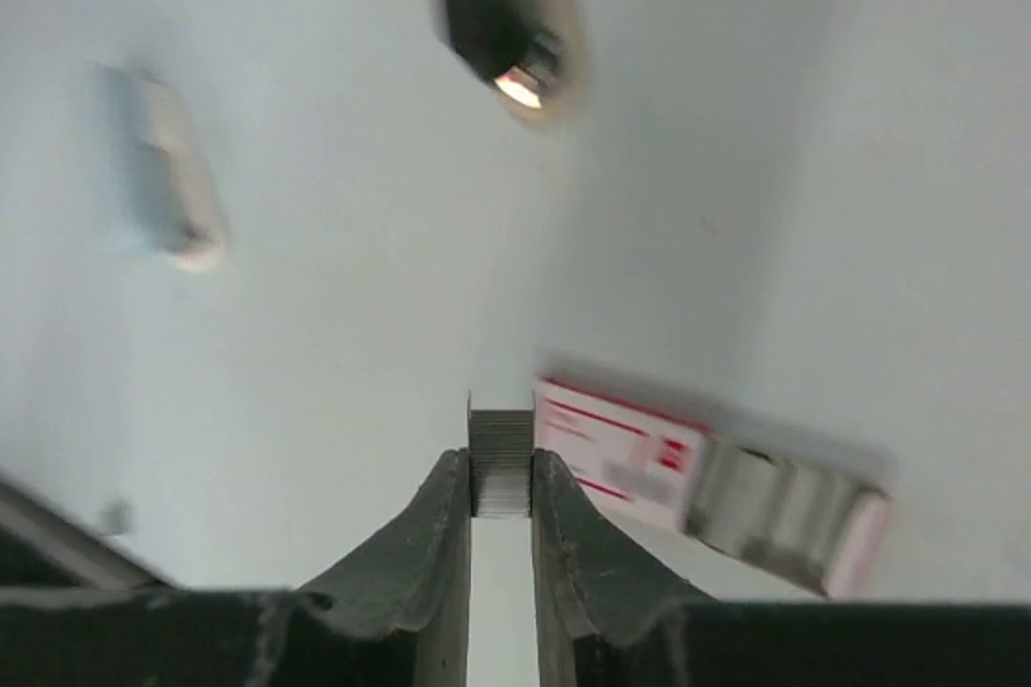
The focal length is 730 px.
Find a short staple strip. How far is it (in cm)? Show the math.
Location: (501, 440)
Edge pixels: (500, 410), (500, 516)
Span in pixels = 516 - 410 = 106 px
Actual span: about 2.1 cm
Distance = focal length * actual span / span in pixels = 730 * 2.1 / 106 = 14.5 cm
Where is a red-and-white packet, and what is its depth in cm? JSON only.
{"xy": [622, 447], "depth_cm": 26.2}
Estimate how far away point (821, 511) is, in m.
0.235
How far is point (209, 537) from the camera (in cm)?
37.6
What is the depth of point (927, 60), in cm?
21.9
